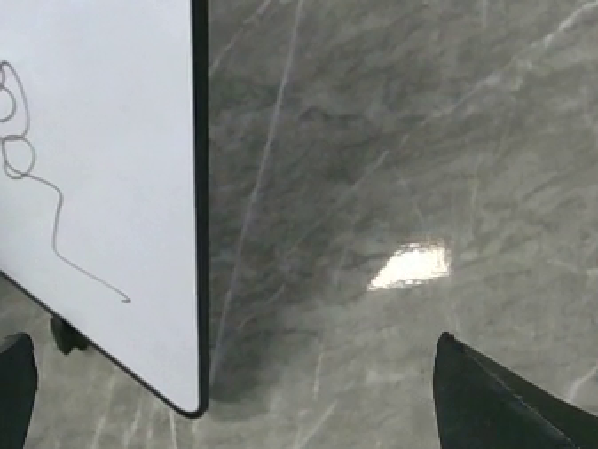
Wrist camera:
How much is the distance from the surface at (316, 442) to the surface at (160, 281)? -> 14.2 centimeters or so.
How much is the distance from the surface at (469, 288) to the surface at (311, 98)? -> 16.0 centimeters or so.
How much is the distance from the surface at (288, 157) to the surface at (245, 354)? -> 13.3 centimeters or so.
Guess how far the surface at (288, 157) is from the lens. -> The surface at (288, 157) sits about 46.4 centimeters away.
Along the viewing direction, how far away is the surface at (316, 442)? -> The surface at (316, 442) sits about 42.5 centimeters away.
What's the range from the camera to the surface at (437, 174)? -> Depth: 41.8 centimeters.
